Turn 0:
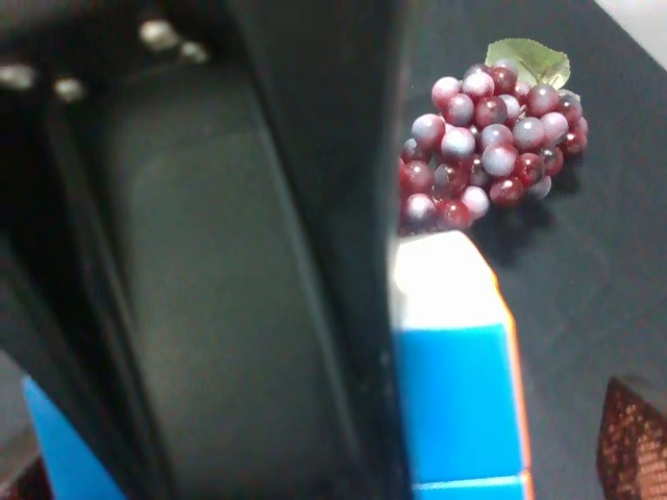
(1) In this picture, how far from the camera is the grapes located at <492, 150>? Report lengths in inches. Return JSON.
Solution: {"answer_in": 12.9}
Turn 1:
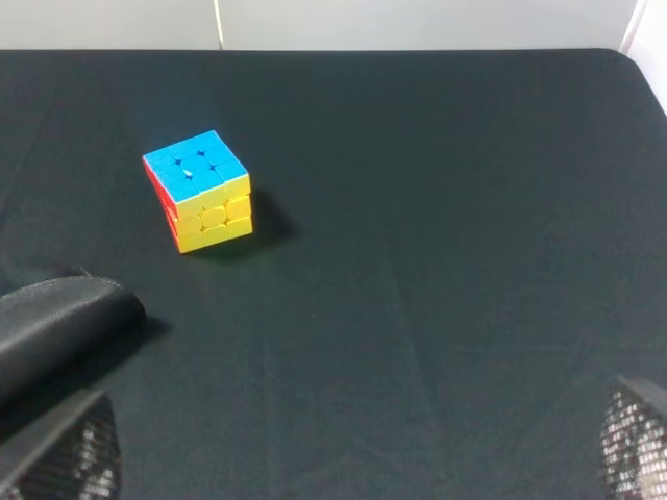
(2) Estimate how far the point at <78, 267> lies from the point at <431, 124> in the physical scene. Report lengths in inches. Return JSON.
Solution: {"answer_in": 12.9}
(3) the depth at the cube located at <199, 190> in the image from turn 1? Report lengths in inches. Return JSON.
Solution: {"answer_in": 16.8}
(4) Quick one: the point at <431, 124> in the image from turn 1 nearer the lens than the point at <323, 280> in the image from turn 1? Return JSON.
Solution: {"answer": false}
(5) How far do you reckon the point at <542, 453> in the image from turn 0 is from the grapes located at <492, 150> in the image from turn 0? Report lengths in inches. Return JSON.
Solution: {"answer_in": 6.3}
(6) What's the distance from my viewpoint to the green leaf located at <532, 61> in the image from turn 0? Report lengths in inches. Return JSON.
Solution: {"answer_in": 14.9}
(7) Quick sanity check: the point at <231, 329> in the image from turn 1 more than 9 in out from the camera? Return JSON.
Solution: {"answer": true}
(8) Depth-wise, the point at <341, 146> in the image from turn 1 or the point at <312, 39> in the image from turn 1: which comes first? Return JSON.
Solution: {"answer": "point at <341, 146> in the image from turn 1"}
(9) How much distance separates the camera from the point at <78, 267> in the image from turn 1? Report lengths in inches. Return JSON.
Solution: {"answer_in": 17.9}
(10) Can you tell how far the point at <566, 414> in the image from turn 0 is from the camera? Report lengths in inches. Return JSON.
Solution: {"answer_in": 13.3}
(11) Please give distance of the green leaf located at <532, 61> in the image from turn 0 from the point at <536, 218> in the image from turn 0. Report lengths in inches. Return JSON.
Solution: {"answer_in": 3.7}
